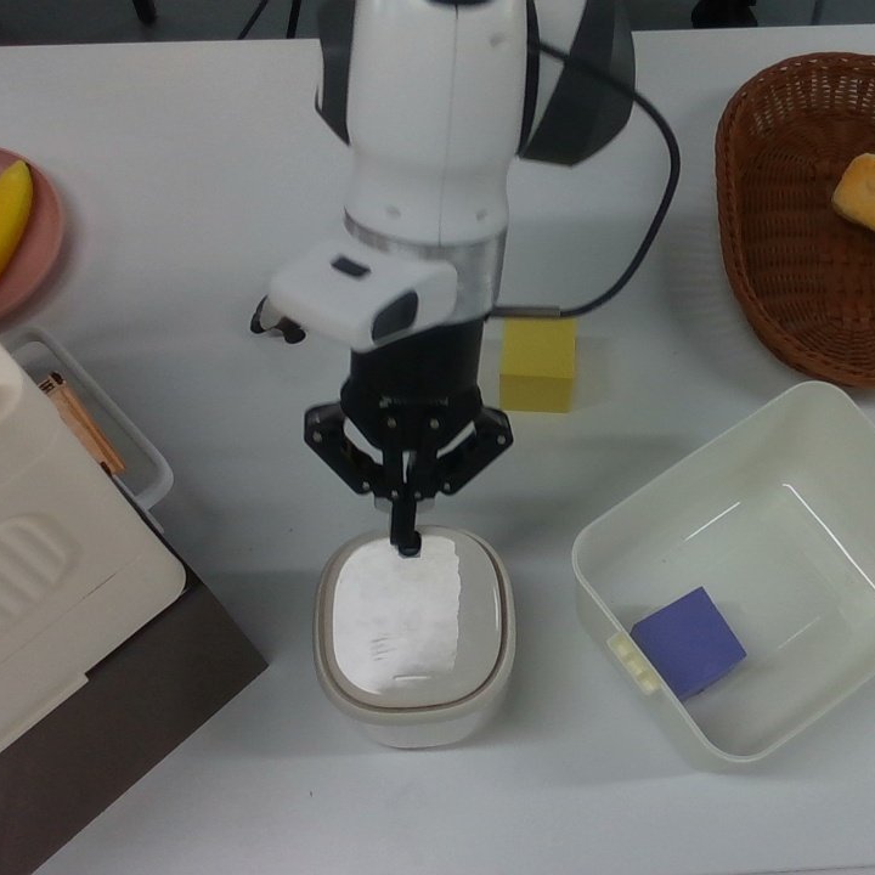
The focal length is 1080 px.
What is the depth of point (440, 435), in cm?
64.3
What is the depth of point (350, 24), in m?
0.553
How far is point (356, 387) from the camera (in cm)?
62.6
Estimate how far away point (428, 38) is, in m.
0.492
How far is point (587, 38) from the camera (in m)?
0.594
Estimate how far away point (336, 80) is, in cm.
56.6
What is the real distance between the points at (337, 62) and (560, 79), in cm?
12.2
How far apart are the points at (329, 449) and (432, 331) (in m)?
0.109
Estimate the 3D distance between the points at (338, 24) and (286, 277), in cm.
13.7
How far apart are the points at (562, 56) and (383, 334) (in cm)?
18.8
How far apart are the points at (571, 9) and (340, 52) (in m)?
0.132
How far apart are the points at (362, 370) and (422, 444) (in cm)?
6.4
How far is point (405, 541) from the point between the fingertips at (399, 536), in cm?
1.3
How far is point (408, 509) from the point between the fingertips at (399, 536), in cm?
3.3
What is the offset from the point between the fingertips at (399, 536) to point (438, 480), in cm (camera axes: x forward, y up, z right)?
-3.0, 3.8, 2.8
